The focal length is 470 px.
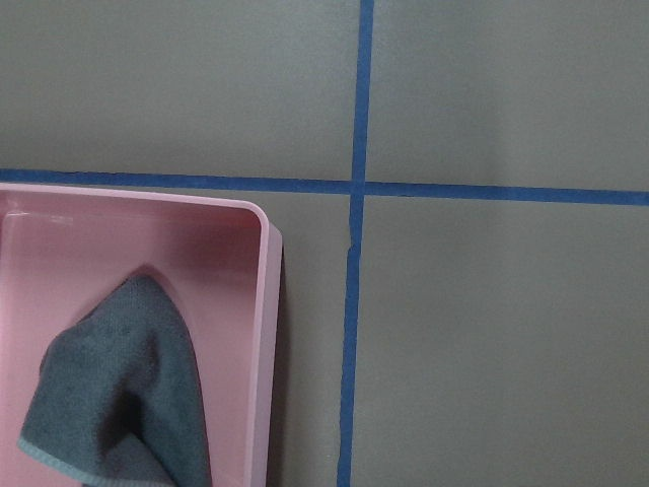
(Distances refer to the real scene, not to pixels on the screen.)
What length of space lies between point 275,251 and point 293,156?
0.279 feet

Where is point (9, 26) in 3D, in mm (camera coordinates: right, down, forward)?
(-254, -173, 374)

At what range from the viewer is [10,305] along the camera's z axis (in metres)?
0.372

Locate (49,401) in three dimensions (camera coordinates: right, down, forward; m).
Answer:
(-0.172, 0.099, 0.291)

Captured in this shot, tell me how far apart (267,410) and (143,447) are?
9.4 cm

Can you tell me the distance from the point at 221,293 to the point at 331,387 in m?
0.110

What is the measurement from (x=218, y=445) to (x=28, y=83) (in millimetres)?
324

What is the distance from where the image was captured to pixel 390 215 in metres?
0.354

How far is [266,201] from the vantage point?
0.361 metres

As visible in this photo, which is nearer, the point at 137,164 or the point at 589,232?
the point at 589,232

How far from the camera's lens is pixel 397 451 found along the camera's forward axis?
35.3cm

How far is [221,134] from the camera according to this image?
36.3cm

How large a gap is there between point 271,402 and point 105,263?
0.554ft

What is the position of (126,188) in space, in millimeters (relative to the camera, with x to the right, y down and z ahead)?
(-157, -42, 368)

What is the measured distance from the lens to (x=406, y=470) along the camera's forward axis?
1.157 ft

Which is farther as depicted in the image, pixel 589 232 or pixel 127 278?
pixel 127 278

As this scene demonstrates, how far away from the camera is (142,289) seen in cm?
34.3

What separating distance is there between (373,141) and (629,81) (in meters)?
0.191

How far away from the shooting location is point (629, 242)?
1.123 feet

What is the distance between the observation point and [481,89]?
34.9cm
